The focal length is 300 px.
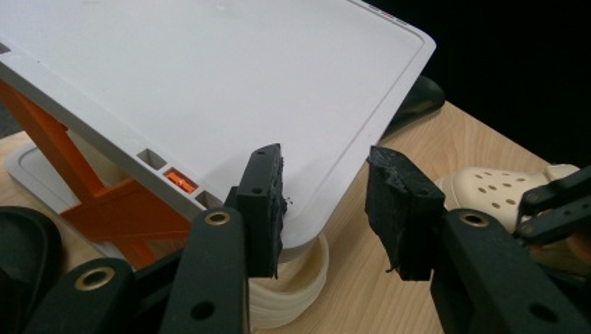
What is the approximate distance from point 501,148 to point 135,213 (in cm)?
55.2

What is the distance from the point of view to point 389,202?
0.09 metres

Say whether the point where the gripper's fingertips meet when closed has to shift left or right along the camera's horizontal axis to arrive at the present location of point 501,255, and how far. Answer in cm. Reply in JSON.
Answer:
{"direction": "right", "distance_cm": 3.0}

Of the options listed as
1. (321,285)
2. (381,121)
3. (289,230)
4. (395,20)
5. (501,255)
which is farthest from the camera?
(395,20)

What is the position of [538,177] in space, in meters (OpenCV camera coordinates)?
(0.267, 0.011, 0.330)

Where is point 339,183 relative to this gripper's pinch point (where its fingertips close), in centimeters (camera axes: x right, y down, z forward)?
(0.8, 0.4, 1.1)

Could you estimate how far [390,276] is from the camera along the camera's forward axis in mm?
295

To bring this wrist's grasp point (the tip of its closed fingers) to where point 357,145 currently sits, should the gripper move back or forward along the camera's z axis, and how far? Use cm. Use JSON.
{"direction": "forward", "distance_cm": 2.9}

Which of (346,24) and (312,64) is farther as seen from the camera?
(346,24)

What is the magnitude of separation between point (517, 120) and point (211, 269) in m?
0.78

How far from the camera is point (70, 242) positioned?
239mm

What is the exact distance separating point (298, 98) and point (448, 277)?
0.361ft

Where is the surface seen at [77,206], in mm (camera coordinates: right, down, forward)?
(-136, 25, 187)

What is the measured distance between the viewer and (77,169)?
0.15 meters

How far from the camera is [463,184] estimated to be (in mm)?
318

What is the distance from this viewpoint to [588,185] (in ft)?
0.63

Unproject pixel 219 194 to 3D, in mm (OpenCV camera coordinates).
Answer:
(-26, 9, 102)

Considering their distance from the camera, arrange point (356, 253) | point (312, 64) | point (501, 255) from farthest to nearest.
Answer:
point (356, 253) > point (312, 64) > point (501, 255)

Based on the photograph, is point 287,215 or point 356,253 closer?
point 287,215

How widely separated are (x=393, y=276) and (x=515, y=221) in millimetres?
130

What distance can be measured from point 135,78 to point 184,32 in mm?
49

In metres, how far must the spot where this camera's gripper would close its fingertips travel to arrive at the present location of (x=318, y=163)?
0.02

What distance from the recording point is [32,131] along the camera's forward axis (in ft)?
0.47

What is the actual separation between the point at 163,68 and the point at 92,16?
0.172 feet

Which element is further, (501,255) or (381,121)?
(381,121)

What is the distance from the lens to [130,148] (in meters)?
0.11

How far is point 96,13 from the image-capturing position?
155mm
